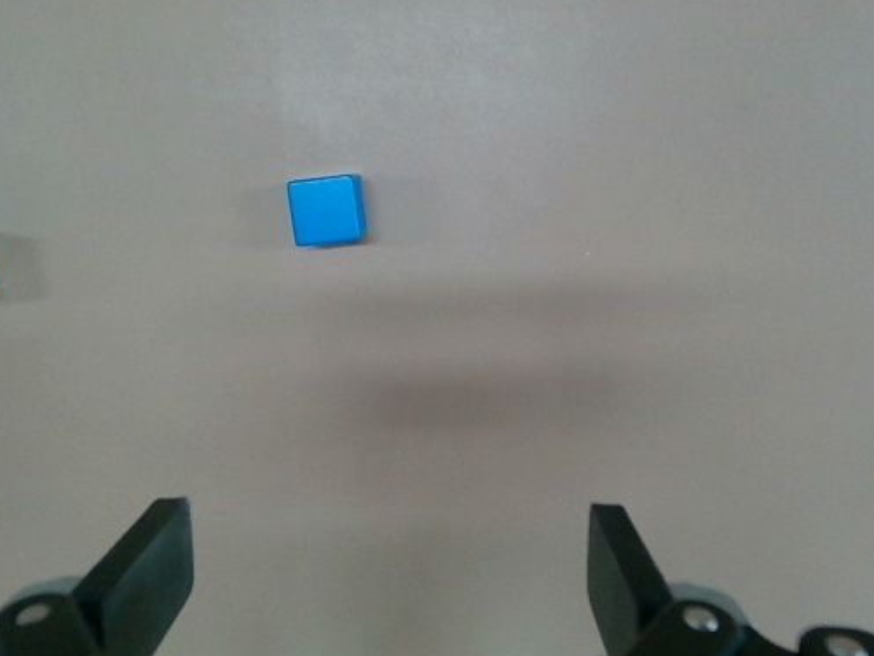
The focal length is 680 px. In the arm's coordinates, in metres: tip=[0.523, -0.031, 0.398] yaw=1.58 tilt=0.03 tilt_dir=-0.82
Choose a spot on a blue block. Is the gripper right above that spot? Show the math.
Blue block: pixel (325, 206)
Going straight down, the gripper lands at: (432, 279)
Error right in the picture ~ -0.078 m
Error up in the picture ~ 0.063 m
Picture right, in the arm's axes = (cos(yaw), sin(yaw)) = (cos(1.58), sin(1.58)) = (-0.009, 1.000)
Picture up, in the arm's axes = (-sin(yaw), cos(yaw)) = (-1.000, -0.009)
Move = error right * picture right + error up * picture up = -0.078 * (-0.009, 1.000) + 0.063 * (-1.000, -0.009) = (-0.062, -0.079) m
Goal = tip + move = (0.523, -0.031) + (-0.062, -0.079) = (0.461, -0.110) m
Length of the move = sqrt((-0.062)**2 + (-0.079)**2) = 0.100 m
Lined up (within 0.02 m)? 0.100 >= 0.02, so no
